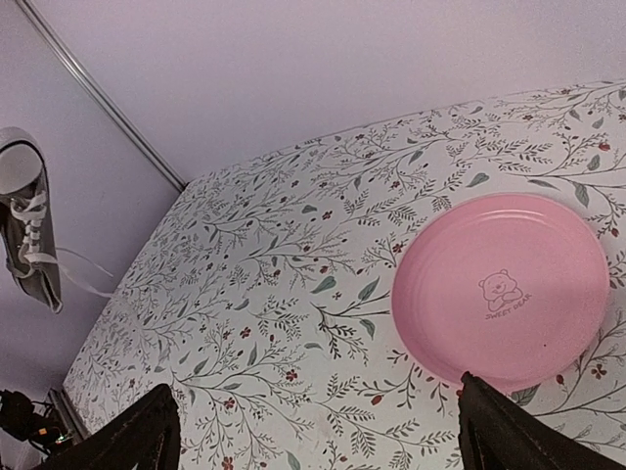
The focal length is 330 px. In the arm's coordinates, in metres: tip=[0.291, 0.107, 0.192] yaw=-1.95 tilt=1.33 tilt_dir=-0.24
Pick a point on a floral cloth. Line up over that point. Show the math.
Floral cloth: at (250, 305)
Going straight down, the gripper lands at: (441, 460)
Gap right in the image ~ -0.205 m
Gap up in the image ~ 0.231 m
Image right, in the arm's axes = (cos(yaw), sin(yaw)) = (cos(-1.95), sin(-1.95)) = (-0.370, -0.929)
Image up, in the arm's axes = (-sin(yaw), cos(yaw)) = (0.929, -0.370)
Move = gap right * image right + gap up * image up = -0.205 * (-0.370, -0.929) + 0.231 * (0.929, -0.370) = (0.290, 0.105) m
Goal = tip + move = (0.291, 0.107) + (0.290, 0.105) = (0.581, 0.212) m
Length of the move = sqrt(0.290**2 + 0.105**2) = 0.308 m
Lined up to begin with (within 0.02 m)? 0.308 >= 0.02, so no
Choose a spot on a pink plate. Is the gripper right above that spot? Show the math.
Pink plate: at (501, 293)
Going straight down, the gripper lands at: (441, 460)
Gap right in the image ~ 0.087 m
Gap up in the image ~ 0.123 m
Image right, in the arm's axes = (cos(yaw), sin(yaw)) = (cos(-1.95), sin(-1.95)) = (-0.370, -0.929)
Image up, in the arm's axes = (-sin(yaw), cos(yaw)) = (0.929, -0.370)
Move = gap right * image right + gap up * image up = 0.087 * (-0.370, -0.929) + 0.123 * (0.929, -0.370) = (0.082, -0.126) m
Goal = tip + move = (0.291, 0.107) + (0.082, -0.126) = (0.373, -0.019) m
Length of the move = sqrt(0.082**2 + (-0.126)**2) = 0.150 m
Lined up (within 0.02 m)? 0.150 >= 0.02, so no
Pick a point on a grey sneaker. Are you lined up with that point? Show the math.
Grey sneaker: at (26, 234)
Going straight down, the gripper lands at: (441, 460)
Gap right in the image ~ -0.319 m
Gap up in the image ~ 0.176 m
Image right, in the arm's axes = (cos(yaw), sin(yaw)) = (cos(-1.95), sin(-1.95)) = (-0.370, -0.929)
Image up, in the arm's axes = (-sin(yaw), cos(yaw)) = (0.929, -0.370)
Move = gap right * image right + gap up * image up = -0.319 * (-0.370, -0.929) + 0.176 * (0.929, -0.370) = (0.282, 0.231) m
Goal = tip + move = (0.291, 0.107) + (0.282, 0.231) = (0.573, 0.338) m
Length of the move = sqrt(0.282**2 + 0.231**2) = 0.365 m
Lined up (within 0.02 m)? 0.365 >= 0.02, so no
